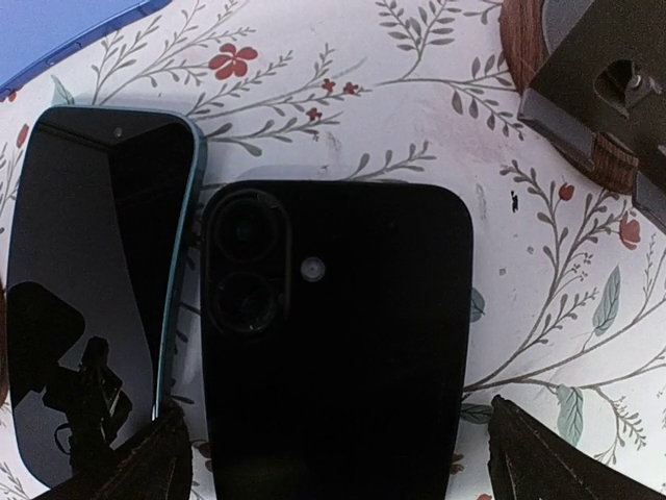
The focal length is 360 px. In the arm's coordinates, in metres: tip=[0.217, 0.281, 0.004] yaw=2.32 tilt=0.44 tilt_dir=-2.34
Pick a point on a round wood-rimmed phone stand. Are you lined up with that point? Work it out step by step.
Round wood-rimmed phone stand: pixel (616, 166)
Where the gripper would land: (339, 429)
Offset right in the image ≈ 0.089 m
Offset up in the image ≈ 0.075 m
Image right, in the arm's axes = (cos(yaw), sin(yaw)) = (cos(2.32), sin(2.32)) = (-0.681, 0.732)
Image up, in the arm's axes = (-sin(yaw), cos(yaw)) = (-0.732, -0.681)
Move = offset right × image right + offset up × image up = 0.089 × (-0.681, 0.732) + 0.075 × (-0.732, -0.681) = (-0.116, 0.014) m
New position = tip + move = (0.217, 0.281) + (-0.116, 0.014) = (0.101, 0.295) m
Distance to move = √((-0.116)² + 0.014²) = 0.117 m
Lined up (within 0.02 m)? 0.117 ≥ 0.02, so no
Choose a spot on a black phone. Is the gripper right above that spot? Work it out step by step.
Black phone: pixel (336, 283)
Where the gripper would land: (339, 429)
Offset right in the image ≈ 0.001 m
Offset up in the image ≈ 0.043 m
Image right, in the arm's axes = (cos(yaw), sin(yaw)) = (cos(2.32), sin(2.32)) = (-0.681, 0.732)
Image up, in the arm's axes = (-sin(yaw), cos(yaw)) = (-0.732, -0.681)
Move = offset right × image right + offset up × image up = 0.001 × (-0.681, 0.732) + 0.043 × (-0.732, -0.681) = (-0.032, -0.029) m
New position = tip + move = (0.217, 0.281) + (-0.032, -0.029) = (0.185, 0.252) m
Distance to move = √((-0.032)² + (-0.029)²) = 0.043 m
Lined up (within 0.02 m)? 0.043 ≥ 0.02, so no
